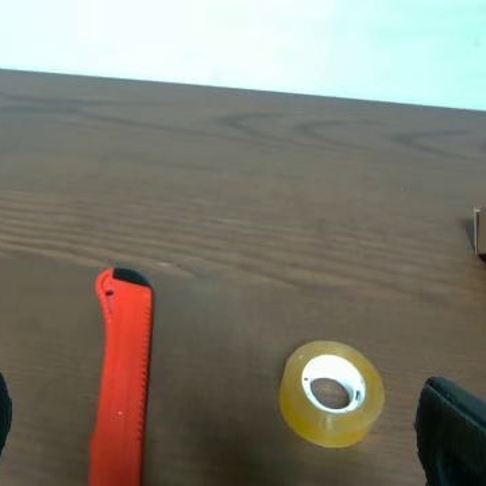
Suppose the gripper grabbed at its current spot and missed the yellow tape roll; from the camera's view, was the yellow tape roll to the left or right of the miss?
Answer:
right
Tapping the yellow tape roll on its right side as the camera sees it: will that move the yellow tape roll away from the red box cutter?
Answer:
no
If the photo is revealed on screen with an upward wipe, which of the red box cutter or the yellow tape roll shows up first?
Answer:
the yellow tape roll
To tow the red box cutter further from the centre of the photo, which side of it should the rope be tied to, right or left?
Answer:
left
